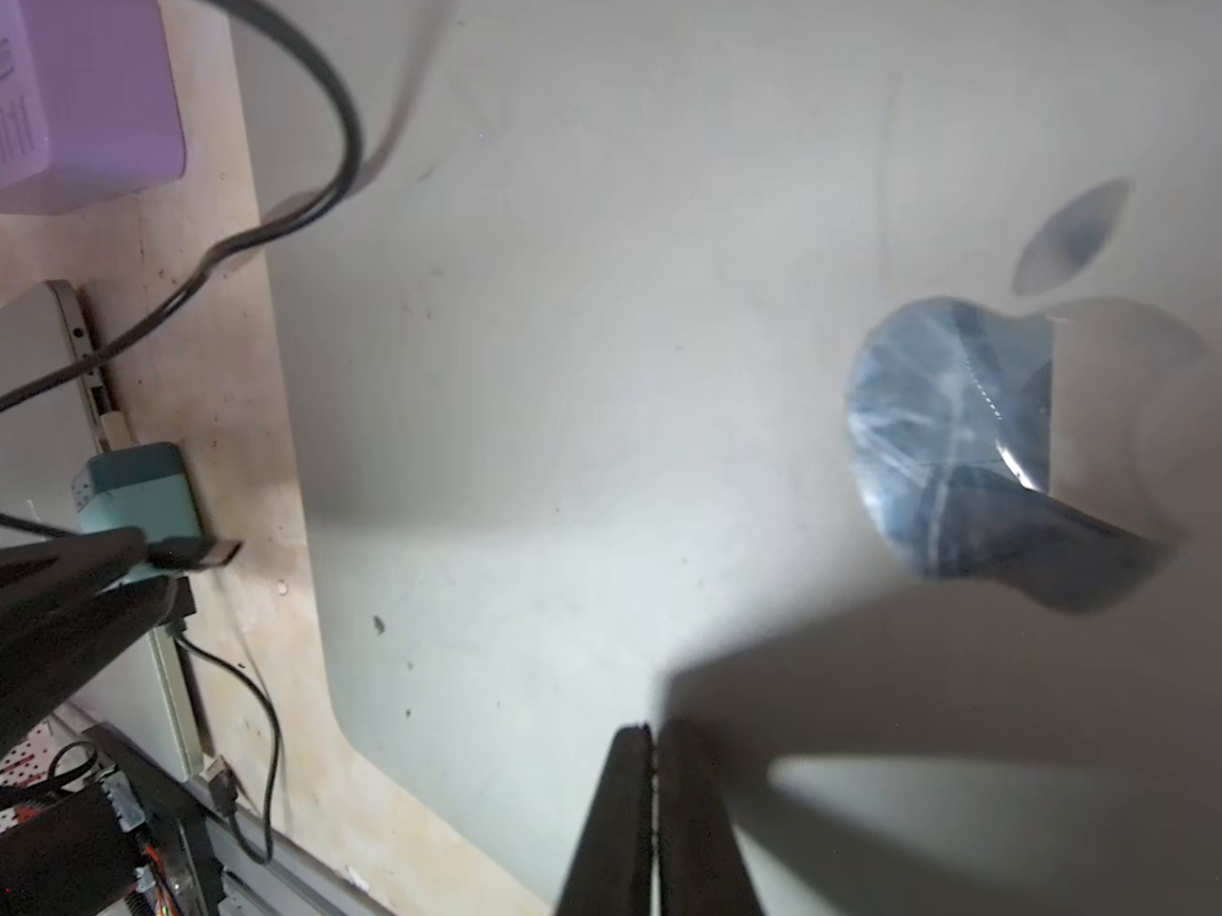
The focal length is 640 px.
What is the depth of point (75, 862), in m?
0.333
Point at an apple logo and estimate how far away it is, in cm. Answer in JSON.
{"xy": [994, 407], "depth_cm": 6.3}
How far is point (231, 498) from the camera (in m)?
0.219
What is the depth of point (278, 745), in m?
0.237
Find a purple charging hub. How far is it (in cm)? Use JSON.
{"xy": [37, 78], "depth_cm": 16.1}
